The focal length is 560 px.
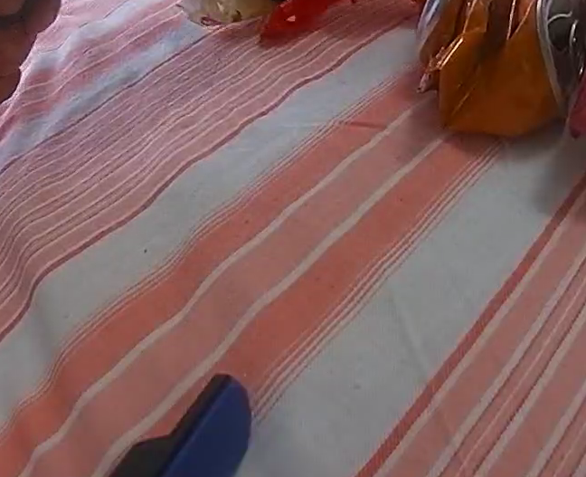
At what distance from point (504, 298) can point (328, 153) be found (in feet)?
0.252

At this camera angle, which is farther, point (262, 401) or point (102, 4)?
point (102, 4)

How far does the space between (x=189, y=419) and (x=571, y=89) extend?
5.13 inches

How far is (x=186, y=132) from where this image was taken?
20.4 cm

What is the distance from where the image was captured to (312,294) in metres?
0.140

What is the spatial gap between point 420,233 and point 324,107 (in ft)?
0.238

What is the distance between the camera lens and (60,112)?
24.6 centimetres

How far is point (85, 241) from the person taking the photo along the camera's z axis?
0.175 metres

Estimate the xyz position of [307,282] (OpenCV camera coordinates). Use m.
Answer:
(0.003, 0.011, 0.143)

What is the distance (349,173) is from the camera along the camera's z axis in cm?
16.8

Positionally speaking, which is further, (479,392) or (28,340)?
(28,340)

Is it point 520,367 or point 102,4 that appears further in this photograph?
point 102,4

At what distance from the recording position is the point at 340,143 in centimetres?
17.9

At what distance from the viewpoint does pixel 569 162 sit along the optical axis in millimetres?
152

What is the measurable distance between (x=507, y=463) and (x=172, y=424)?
0.245ft

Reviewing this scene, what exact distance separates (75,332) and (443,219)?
0.109 meters

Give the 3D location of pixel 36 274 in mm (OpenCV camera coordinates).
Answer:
(-86, 11, 170)

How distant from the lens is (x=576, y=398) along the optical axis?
0.339 feet

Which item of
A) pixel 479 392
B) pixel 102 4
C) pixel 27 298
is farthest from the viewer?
pixel 102 4

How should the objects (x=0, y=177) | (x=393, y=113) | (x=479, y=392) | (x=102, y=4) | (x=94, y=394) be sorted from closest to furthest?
1. (x=479, y=392)
2. (x=94, y=394)
3. (x=393, y=113)
4. (x=0, y=177)
5. (x=102, y=4)

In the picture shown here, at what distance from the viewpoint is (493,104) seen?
0.151 m

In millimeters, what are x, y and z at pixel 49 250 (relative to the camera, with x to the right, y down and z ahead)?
(-84, 4, 177)

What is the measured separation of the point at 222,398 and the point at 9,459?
2.79 inches
